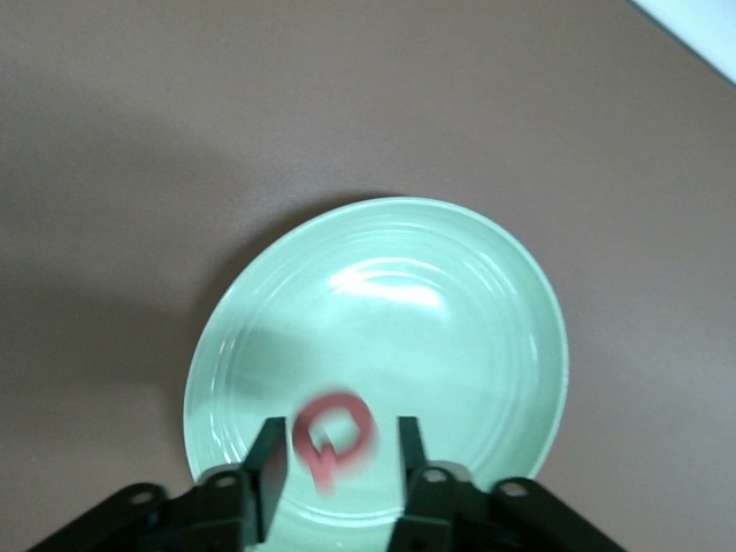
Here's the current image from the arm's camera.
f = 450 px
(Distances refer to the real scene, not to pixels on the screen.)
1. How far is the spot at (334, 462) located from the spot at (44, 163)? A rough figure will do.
163 millimeters
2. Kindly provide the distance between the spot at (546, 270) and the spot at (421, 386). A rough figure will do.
100 millimeters
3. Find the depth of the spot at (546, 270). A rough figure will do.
259 millimeters
